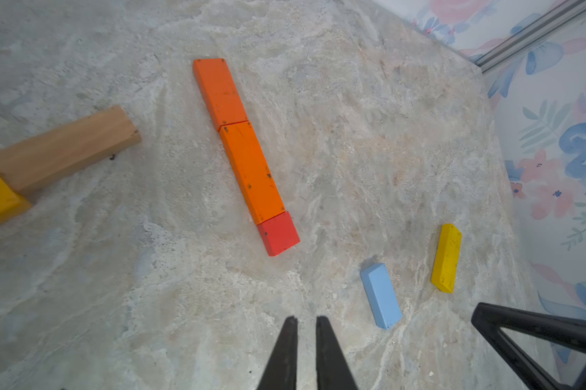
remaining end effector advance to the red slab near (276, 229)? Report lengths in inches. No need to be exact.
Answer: 4 inches.
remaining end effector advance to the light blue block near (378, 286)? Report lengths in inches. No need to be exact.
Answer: 5 inches.
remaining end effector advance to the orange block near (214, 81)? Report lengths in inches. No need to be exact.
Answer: 7 inches.
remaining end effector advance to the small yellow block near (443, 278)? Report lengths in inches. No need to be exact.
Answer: 7 inches.
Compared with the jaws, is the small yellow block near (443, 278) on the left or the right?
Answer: Right.
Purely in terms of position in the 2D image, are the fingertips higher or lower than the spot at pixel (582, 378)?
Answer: Higher.
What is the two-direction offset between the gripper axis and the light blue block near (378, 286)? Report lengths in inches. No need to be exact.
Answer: 3 inches to the right and 5 inches down.
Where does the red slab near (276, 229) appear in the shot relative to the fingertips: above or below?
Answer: Above.
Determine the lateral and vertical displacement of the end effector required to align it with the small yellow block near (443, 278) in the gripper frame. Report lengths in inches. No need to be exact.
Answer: 7 inches to the right and 6 inches down.
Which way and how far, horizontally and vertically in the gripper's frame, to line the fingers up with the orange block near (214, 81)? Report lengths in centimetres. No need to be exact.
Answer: 8 centimetres to the left and 8 centimetres up.
